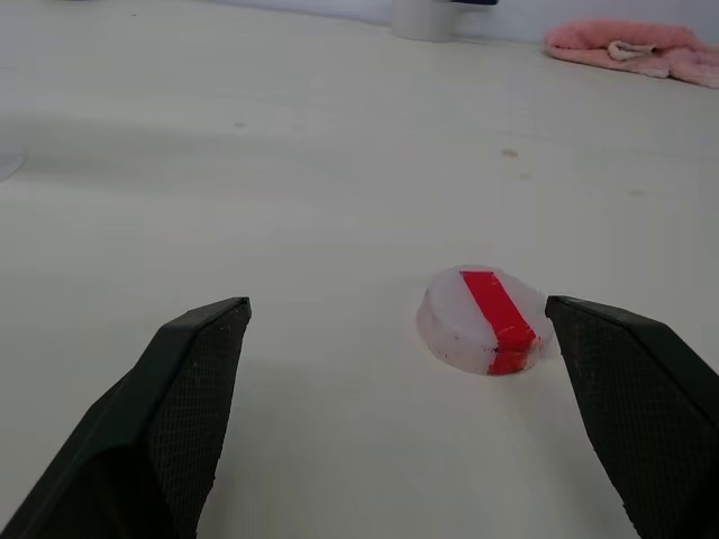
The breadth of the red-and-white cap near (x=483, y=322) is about 40 mm.
